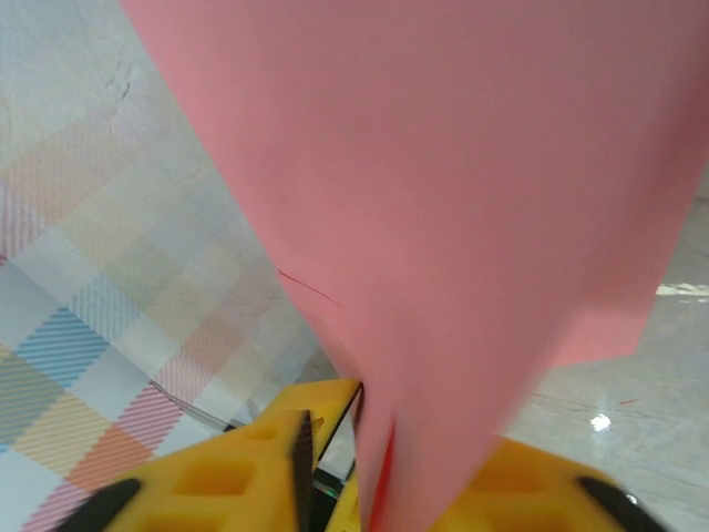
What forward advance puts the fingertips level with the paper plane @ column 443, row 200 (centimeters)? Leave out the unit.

1.5

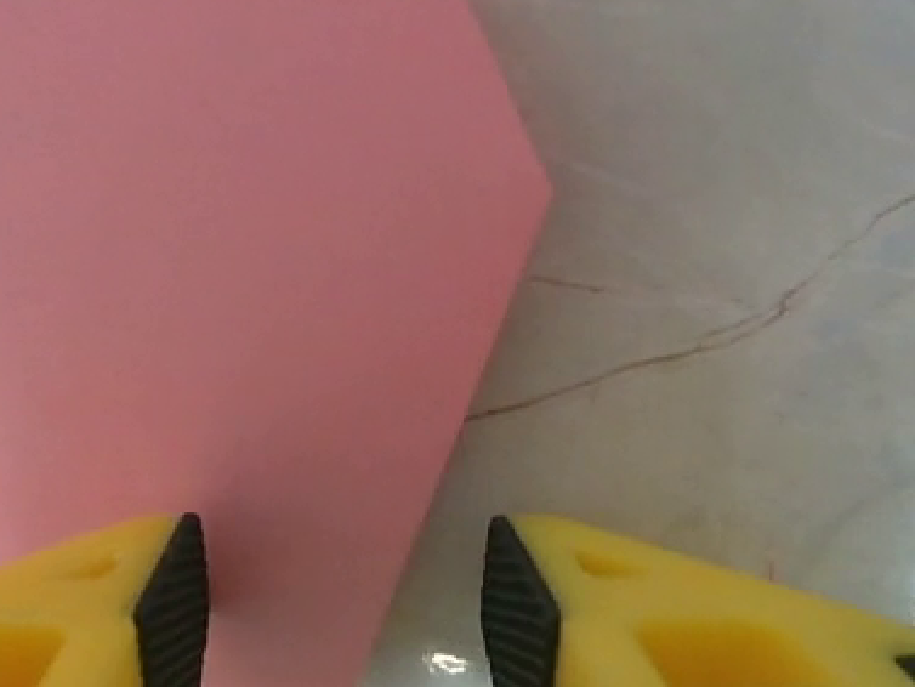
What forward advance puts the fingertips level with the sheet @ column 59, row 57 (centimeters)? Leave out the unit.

2.3

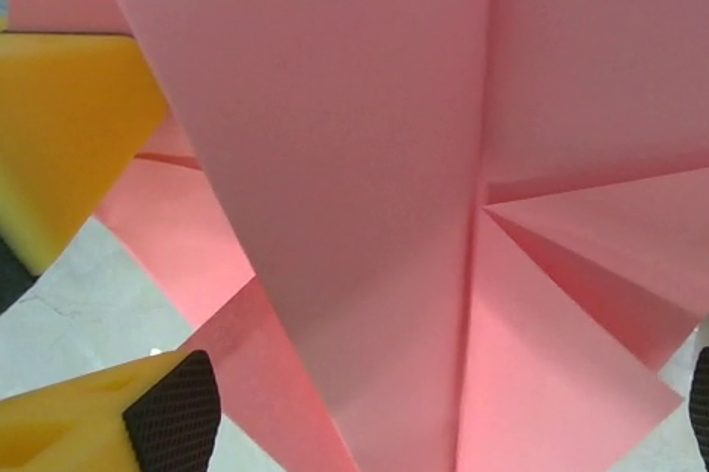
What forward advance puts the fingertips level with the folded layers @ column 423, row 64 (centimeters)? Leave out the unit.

1.7

